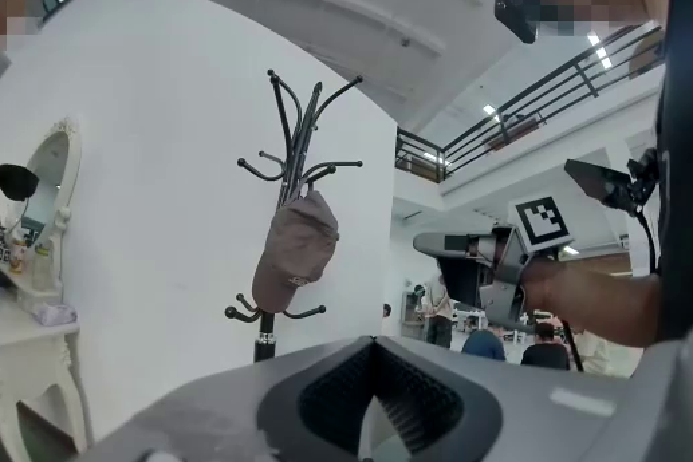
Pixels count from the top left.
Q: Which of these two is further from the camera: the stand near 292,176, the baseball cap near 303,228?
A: The stand is more distant.
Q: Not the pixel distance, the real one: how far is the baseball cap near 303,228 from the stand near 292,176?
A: Close to 17.7 centimetres.
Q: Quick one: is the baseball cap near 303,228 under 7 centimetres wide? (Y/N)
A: N
